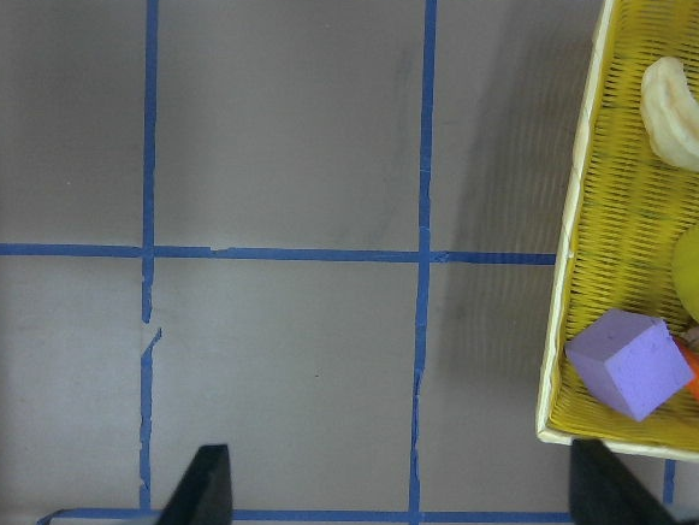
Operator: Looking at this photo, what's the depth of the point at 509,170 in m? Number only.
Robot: 0.493
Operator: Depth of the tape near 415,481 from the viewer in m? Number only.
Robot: 0.516
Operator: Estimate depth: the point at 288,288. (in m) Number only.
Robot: 0.499
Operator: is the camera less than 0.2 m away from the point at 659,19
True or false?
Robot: False
